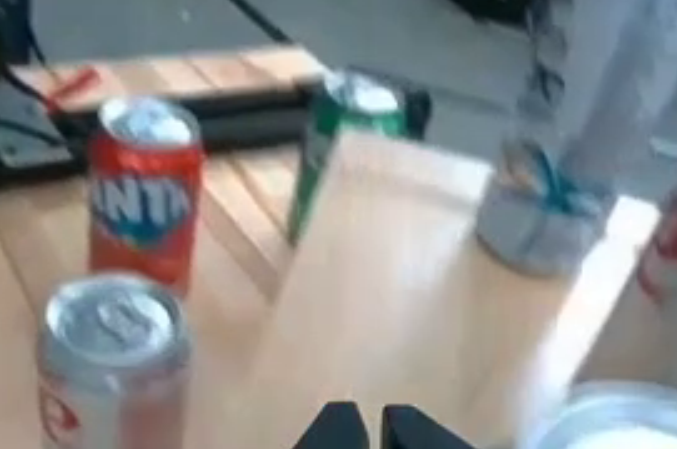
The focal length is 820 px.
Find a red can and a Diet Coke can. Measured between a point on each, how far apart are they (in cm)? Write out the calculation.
Red can: pixel (148, 153), depth ≈ 44.2 cm
Diet Coke can: pixel (113, 330), depth ≈ 32.7 cm
Difference across the image ≈ 9.3 cm
Depth difference = 44.2 - 32.7 = 11.5 cm
Straight-line distance = sqrt(difference across the image^2 + depth difference^2) = sqrt(9.3^2 + 11.5^2) = 14.8 cm
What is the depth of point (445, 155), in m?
0.44
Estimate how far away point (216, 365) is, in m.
0.49
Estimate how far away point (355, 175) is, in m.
0.41
